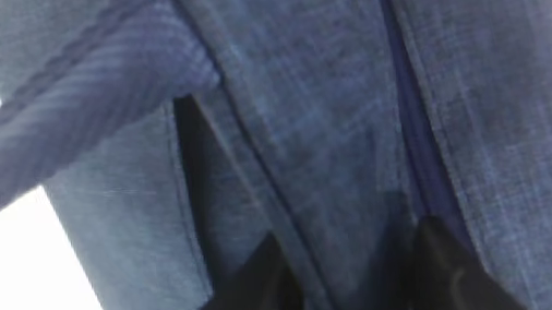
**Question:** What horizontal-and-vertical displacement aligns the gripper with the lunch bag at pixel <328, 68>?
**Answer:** 0.3 in left, 1.9 in up

